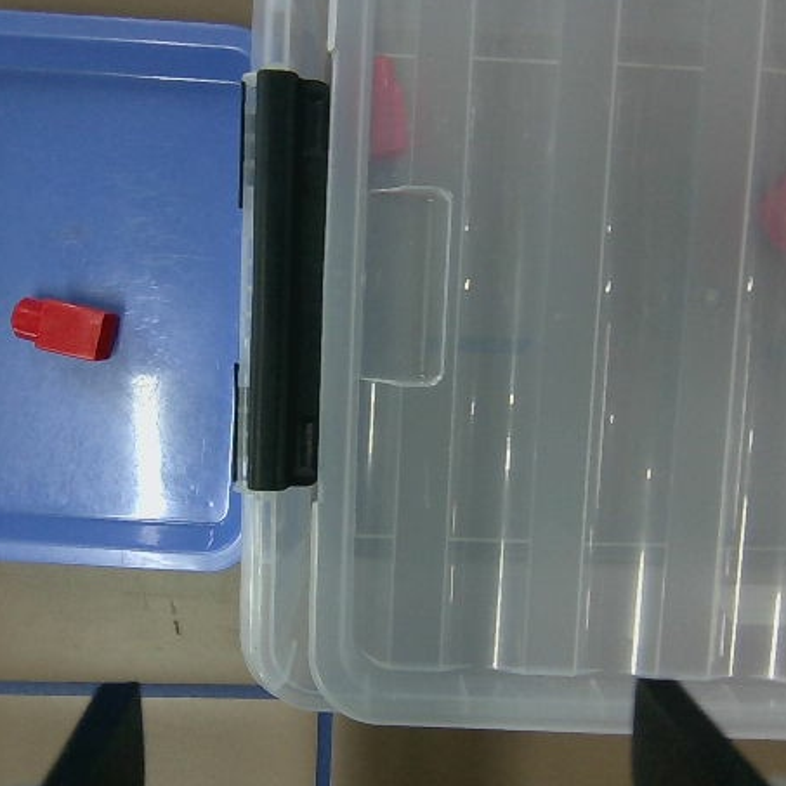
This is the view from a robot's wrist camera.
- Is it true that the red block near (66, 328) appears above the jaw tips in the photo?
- yes
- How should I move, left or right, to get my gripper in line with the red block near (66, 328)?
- left
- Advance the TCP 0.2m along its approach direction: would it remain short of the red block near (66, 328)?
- yes
